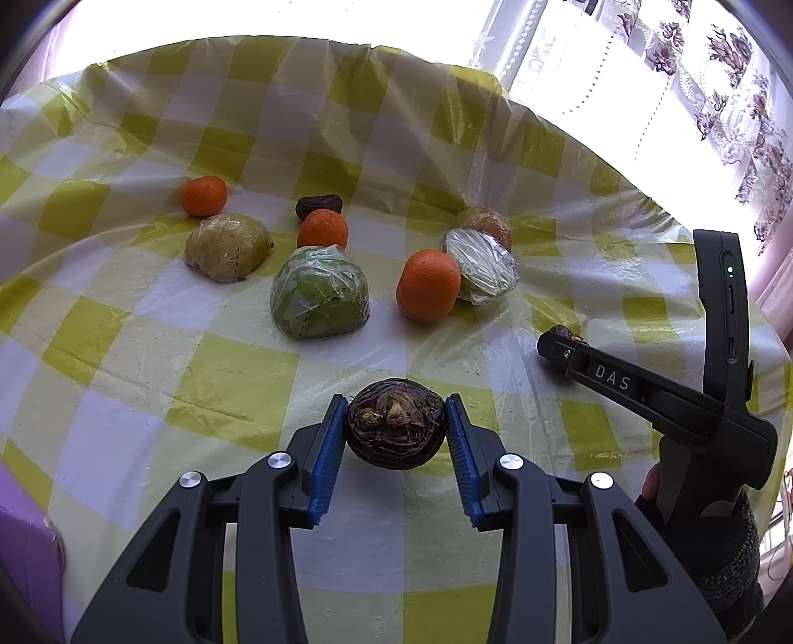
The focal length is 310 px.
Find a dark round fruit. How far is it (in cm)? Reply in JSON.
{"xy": [395, 428], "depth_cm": 10.1}
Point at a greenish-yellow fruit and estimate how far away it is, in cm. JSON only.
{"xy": [227, 246], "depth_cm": 16.5}
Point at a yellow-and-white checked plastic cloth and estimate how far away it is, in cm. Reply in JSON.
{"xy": [139, 370], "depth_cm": 11.3}
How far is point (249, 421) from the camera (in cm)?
12.2
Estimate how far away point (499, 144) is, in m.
0.276
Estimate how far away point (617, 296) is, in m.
0.249
